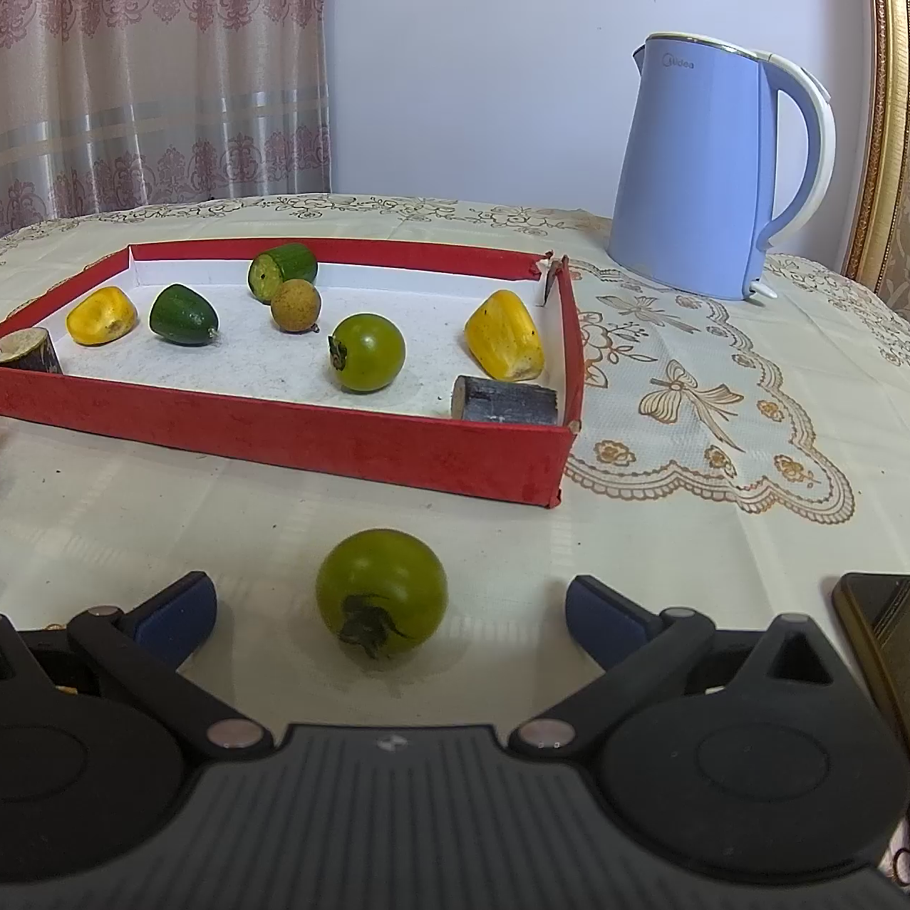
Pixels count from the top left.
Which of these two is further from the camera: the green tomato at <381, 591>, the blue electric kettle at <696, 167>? blue electric kettle
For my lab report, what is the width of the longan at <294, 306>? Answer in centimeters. 2.8
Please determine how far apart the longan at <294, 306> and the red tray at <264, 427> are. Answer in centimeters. 11.2
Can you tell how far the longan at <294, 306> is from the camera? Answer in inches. 10.9
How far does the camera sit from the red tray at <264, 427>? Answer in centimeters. 18.8
